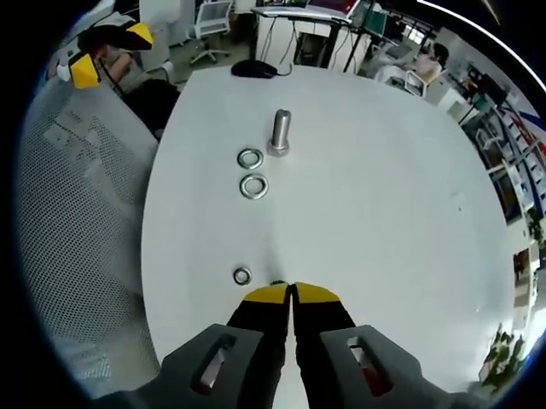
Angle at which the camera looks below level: 66 degrees
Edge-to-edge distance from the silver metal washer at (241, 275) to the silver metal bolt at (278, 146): 6 inches
